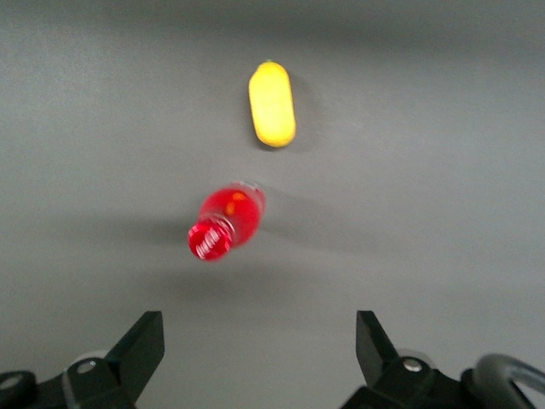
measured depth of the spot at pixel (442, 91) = 36.7cm
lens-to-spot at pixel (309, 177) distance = 38.0cm
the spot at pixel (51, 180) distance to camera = 38.1cm
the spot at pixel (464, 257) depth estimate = 39.5cm
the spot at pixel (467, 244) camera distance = 39.3cm
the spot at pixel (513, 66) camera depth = 36.3cm
